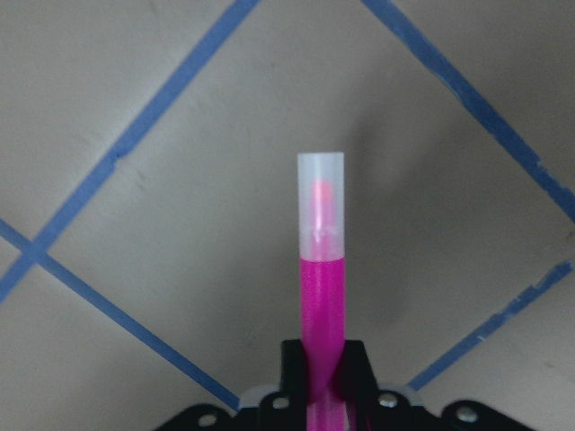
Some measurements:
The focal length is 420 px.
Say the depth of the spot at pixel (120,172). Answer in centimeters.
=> 23.6 centimetres
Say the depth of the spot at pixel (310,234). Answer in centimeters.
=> 15.0 centimetres
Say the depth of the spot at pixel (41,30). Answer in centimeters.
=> 21.5 centimetres
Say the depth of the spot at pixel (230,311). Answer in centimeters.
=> 25.9 centimetres
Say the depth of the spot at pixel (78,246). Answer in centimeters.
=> 25.1 centimetres
